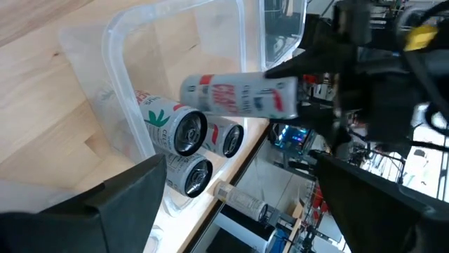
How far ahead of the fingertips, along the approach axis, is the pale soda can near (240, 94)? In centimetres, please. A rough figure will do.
18

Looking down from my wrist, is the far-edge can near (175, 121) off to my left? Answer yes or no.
yes

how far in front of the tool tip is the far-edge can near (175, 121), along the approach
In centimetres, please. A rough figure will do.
12

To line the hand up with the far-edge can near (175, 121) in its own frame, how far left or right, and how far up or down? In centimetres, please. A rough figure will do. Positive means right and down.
-6, 2

